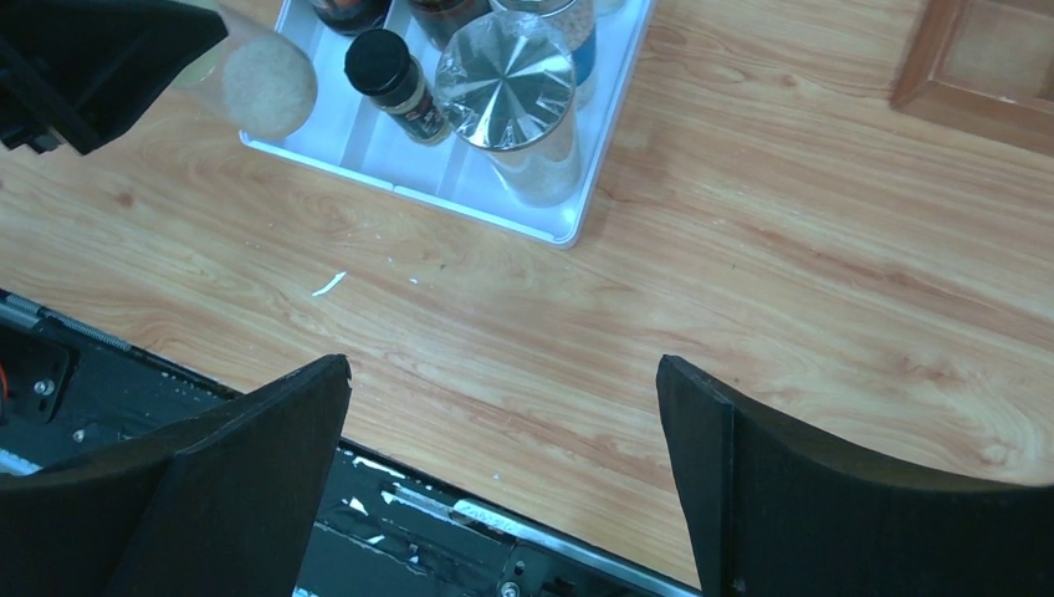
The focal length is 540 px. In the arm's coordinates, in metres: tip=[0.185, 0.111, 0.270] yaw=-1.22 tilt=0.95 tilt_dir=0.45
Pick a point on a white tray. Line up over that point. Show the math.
White tray: at (349, 142)
Going straight down, the gripper lands at: (565, 347)
Gap right in the picture ≈ -0.162 m
Gap up in the picture ≈ 0.156 m
Picture right, in the arm's axes = (cos(yaw), sin(yaw)) = (cos(-1.22), sin(-1.22)) = (0.344, -0.939)
Picture up, in the arm's axes = (-sin(yaw), cos(yaw)) = (0.939, 0.344)
Move = gap right × picture right + gap up × picture up = -0.162 × (0.344, -0.939) + 0.156 × (0.939, 0.344) = (0.091, 0.206) m
New position = tip + move = (0.185, 0.111) + (0.091, 0.206) = (0.276, 0.317) m
Length of the move = √(0.091² + 0.206²) = 0.225 m
Lined up before moving (within 0.02 m)? 0.225 ≥ 0.02, so no
